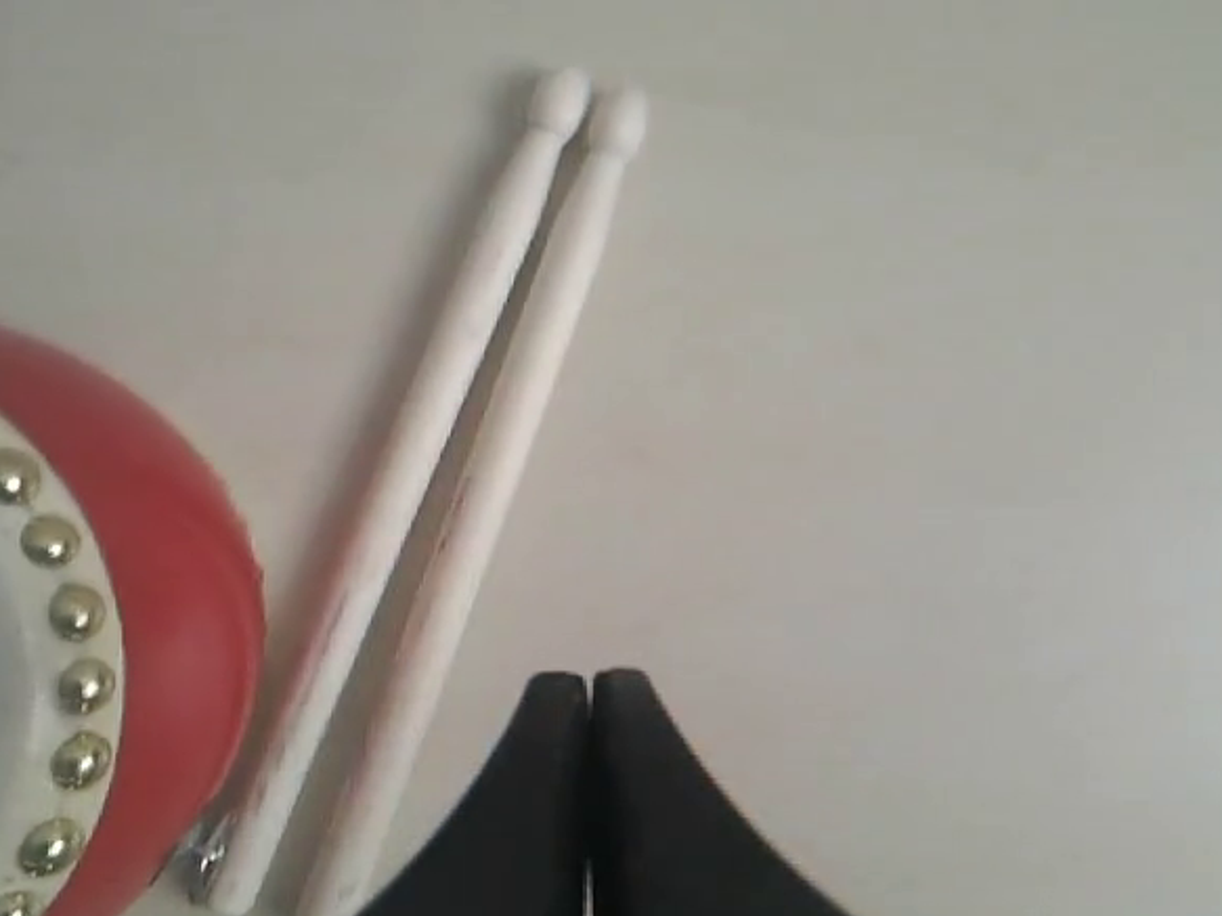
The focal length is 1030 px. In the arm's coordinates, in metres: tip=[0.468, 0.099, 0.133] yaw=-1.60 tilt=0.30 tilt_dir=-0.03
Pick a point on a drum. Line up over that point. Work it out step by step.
Drum: at (86, 581)
Spot straight below the gripper: (574, 553)
Error right in the picture: about -0.092 m
Error up in the picture: about 0.004 m
Picture right, in the arm's axes = (cos(yaw), sin(yaw)) = (cos(-1.60), sin(-1.60)) = (-0.029, -1.000)
Picture up, in the arm's axes = (-sin(yaw), cos(yaw)) = (1.000, -0.029)
Move = error right * picture right + error up * picture up = -0.092 * (-0.029, -1.000) + 0.004 * (1.000, -0.029) = (0.007, 0.092) m
New position = tip + move = (0.468, 0.099) + (0.007, 0.092) = (0.475, 0.191) m
Length of the move = sqrt(0.007^2 + 0.092^2) = 0.092 m
Lined up to begin with (within 0.02 m)? 0.092 >= 0.02, so no
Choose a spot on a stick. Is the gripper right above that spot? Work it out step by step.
Stick: at (342, 875)
Spot straight below the gripper: (574, 553)
Error right in the picture: about -0.059 m
Error up in the picture: about -0.086 m
Picture right, in the arm's axes = (cos(yaw), sin(yaw)) = (cos(-1.60), sin(-1.60)) = (-0.029, -1.000)
Picture up, in the arm's axes = (-sin(yaw), cos(yaw)) = (1.000, -0.029)
Move = error right * picture right + error up * picture up = -0.059 * (-0.029, -1.000) + (-0.086) * (1.000, -0.029) = (-0.084, 0.061) m
New position = tip + move = (0.468, 0.099) + (-0.084, 0.061) = (0.384, 0.160) m
Length of the move = sqrt((-0.084)^2 + 0.061^2) = 0.104 m
Lined up (within 0.02 m)? 0.104 >= 0.02, so no
